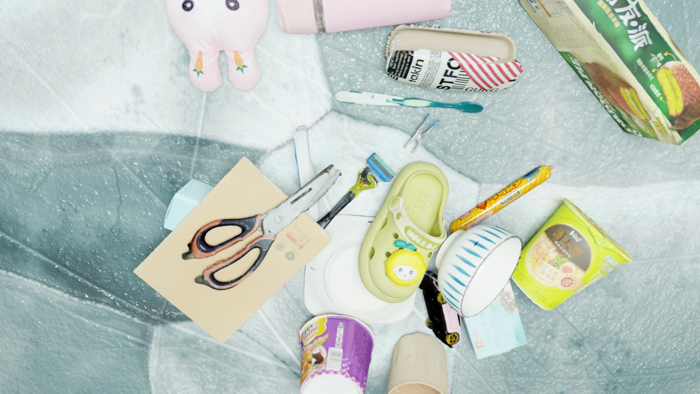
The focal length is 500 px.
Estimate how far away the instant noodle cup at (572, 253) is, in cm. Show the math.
Edges: (600, 227), (531, 300)
Actual size across the view ~ 13.3 cm
Size in the image = sqrt((600 - 531)**2 + (300 - 227)**2) = 100 px
Distance = focal length * actual size / size in the image = 500 * 13.3 / 100 = 66.5 cm
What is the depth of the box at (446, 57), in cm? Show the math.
Edges: (385, 53), (521, 66)
Actual size across the view ~ 16.7 cm
Size in the image = sqrt((521 - 385)**2 + (66 - 53)**2) = 137 px
Distance = focal length * actual size / size in the image = 500 * 16.7 / 137 = 60.9 cm
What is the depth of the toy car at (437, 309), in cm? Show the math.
Edges: (421, 280), (456, 345)
Actual size across the view ~ 10.2 cm
Size in the image = sqrt((456 - 421)**2 + (345 - 280)**2) = 74 px
Distance = focal length * actual size / size in the image = 500 * 10.2 / 74 = 68.9 cm
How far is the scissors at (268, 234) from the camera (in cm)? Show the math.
Edges: (183, 254), (340, 174)
Actual size across the view ~ 20.9 cm
Size in the image = sqrt((340 - 183)**2 + (254 - 174)**2) = 176 px
Distance = focal length * actual size / size in the image = 500 * 20.9 / 176 = 59.4 cm
